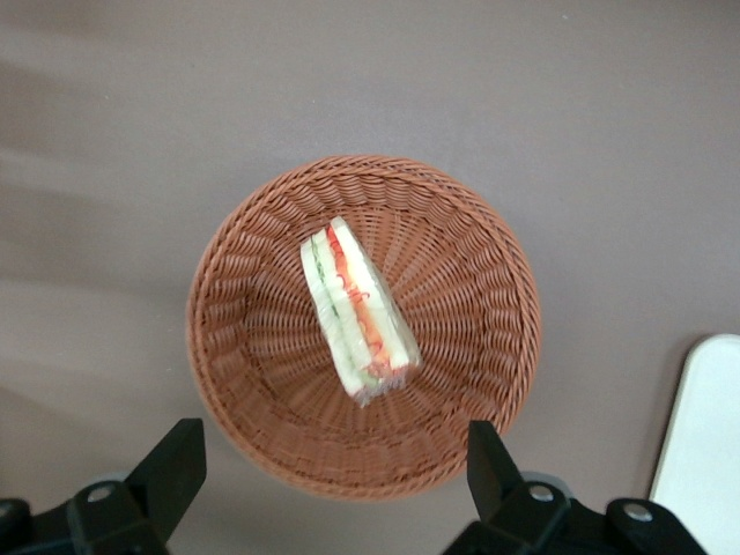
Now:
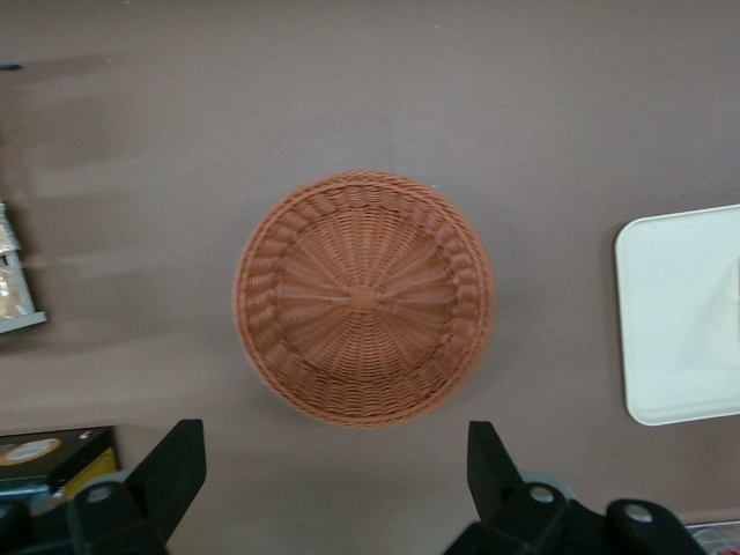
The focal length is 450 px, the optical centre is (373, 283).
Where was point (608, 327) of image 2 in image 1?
[645, 453]
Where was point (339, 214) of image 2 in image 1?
[368, 210]
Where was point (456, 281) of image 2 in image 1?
[485, 341]
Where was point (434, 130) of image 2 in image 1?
[519, 144]
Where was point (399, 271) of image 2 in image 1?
[419, 306]
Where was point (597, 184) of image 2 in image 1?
[690, 277]
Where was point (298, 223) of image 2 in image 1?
[312, 205]
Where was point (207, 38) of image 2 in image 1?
out of view
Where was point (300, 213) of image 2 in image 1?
[319, 192]
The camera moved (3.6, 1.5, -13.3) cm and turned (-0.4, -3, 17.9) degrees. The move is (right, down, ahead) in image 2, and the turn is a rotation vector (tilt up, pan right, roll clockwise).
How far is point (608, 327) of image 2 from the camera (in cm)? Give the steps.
Match in image 1: (645, 453)
Lens distortion: small
With the camera's turn undone = (645, 453) rotated by (0.4, 3, -17.9) degrees = (718, 357)
Parallax in x = 718 - 608 = 110 px
Pixels from centre = 718 - 373 = 345 px
Depth = (focal length * move right - pixels from centre * move ahead) / parallax = (450 * 3.6 - 345 * (-13.3)) / 110 = (1620 - (-4588.5)) / 110 = 6208.5 / 110 = 56.4 cm
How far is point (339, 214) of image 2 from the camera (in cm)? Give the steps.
Match in image 1: (368, 210)
Lens distortion: small
With the camera's turn undone = (368, 210) rotated by (0.4, 3, -17.9) degrees = (368, 208)
Parallax in x = 368 - 339 = 29 px
Pixels from centre = 368 - 373 = -5 px
Depth = (focal length * move right - pixels from centre * move ahead) / parallax = (450 * 3.6 - (-5) * (-13.3)) / 29 = (1620 - 66.5) / 29 = 1553.5 / 29 = 53.6 cm
